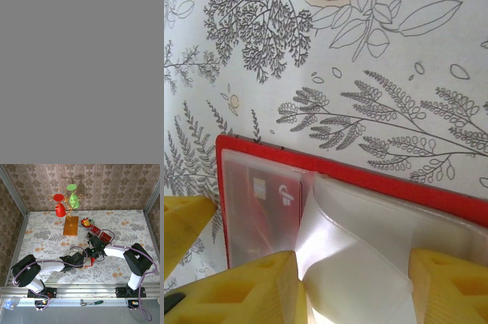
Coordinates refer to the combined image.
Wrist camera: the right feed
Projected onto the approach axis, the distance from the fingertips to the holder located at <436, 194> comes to 0.01 m.
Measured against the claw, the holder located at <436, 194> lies right.
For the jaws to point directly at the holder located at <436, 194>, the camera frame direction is up.
